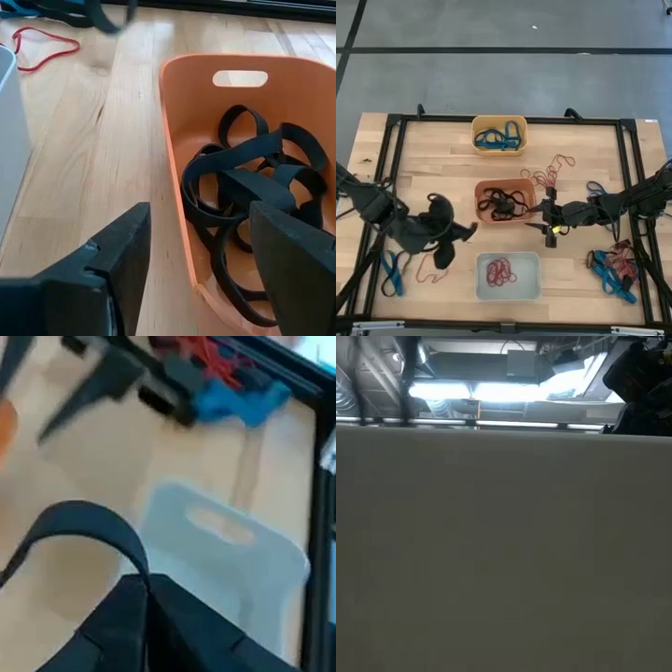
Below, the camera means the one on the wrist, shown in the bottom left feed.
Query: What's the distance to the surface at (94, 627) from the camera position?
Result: roughly 0.076 metres
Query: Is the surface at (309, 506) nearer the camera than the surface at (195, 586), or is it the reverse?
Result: the surface at (195, 586)
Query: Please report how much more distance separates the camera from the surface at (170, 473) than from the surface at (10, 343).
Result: roughly 0.192 metres
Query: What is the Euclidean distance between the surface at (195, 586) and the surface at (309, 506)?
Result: roughly 0.204 metres
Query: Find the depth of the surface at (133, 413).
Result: roughly 0.505 metres
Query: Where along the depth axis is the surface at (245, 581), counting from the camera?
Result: roughly 0.419 metres
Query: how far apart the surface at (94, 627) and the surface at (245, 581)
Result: roughly 0.355 metres
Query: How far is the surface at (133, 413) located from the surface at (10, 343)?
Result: roughly 0.225 metres
